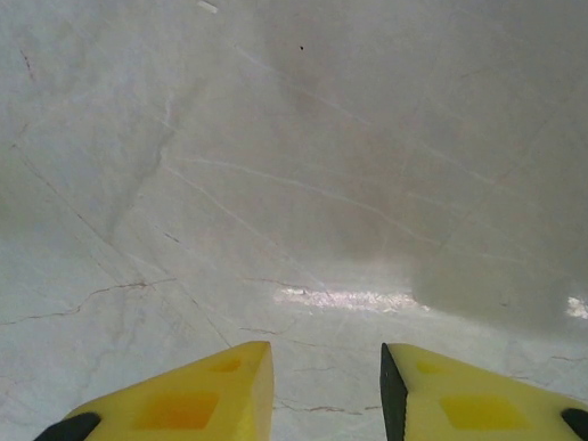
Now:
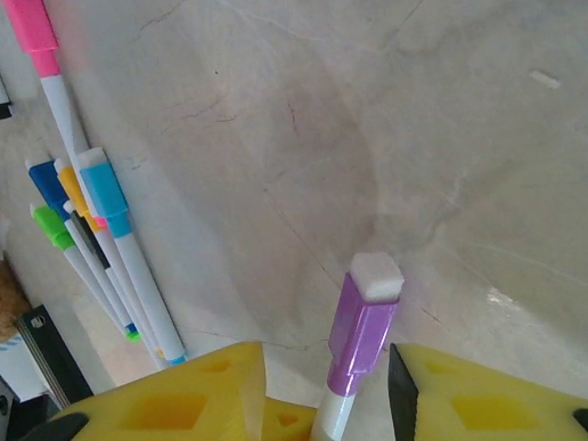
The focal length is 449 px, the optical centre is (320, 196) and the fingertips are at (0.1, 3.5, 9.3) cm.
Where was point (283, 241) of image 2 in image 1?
[39, 196]
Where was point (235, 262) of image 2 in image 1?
out of view
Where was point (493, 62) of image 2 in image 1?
out of view
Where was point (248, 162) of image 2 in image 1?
out of view
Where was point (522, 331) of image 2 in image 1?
[238, 232]
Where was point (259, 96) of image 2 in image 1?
out of view
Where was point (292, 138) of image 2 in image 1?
[30, 86]
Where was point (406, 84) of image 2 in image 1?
[114, 21]
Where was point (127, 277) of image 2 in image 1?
out of view
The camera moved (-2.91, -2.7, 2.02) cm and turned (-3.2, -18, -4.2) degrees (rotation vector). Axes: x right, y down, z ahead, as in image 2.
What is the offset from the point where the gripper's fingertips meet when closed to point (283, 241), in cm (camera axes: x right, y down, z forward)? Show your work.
Same point in image 1: (39, 196)
Lens distortion: small
With the camera's turn undone = (39, 196) rotated by (3.2, 18, 4.2) degrees = (209, 159)
Shift in y = 159 - 241 = -82 px
Pixels from centre = 159 - 196 = -37 px
Depth = (focal length * move down - pixels from centre * move ahead) / shift = (449 * (-2.7) - (-37) * 2.02) / (-82) = (-1212.3 - (-74.74)) / (-82) = -1137.56 / (-82) = 13.9 cm
Right of the camera = (x - centre x) * depth / focal length = (283 - 320) * 13.9 / 449 = -1.1 cm
Down from the camera = (y - centre y) * depth / focal length = (241 - 196) * 13.9 / 449 = 1.4 cm
From the fingertips = (right, down, depth) - fingertips = (-1.1, 1.4, 13.9) - (0.1, 3.5, 9.3) = (-1.2, -2.1, 4.6) cm
Is that point where the fingertips would close? no
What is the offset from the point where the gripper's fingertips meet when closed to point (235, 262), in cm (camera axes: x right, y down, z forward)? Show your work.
Same point in image 1: out of view, so can't triangulate
Depth ≈ 16.4 cm
Right of the camera = (x - centre x) * depth / focal length = (235 - 320) * 16.4 / 449 = -3.1 cm
Down from the camera = (y - centre y) * depth / focal length = (262 - 196) * 16.4 / 449 = 2.4 cm
From the fingertips = (right, down, depth) - fingertips = (-3.1, 2.4, 16.4) - (0.1, 3.5, 9.3) = (-3.2, -1.1, 7.1) cm
Is that point where the fingertips would close? no
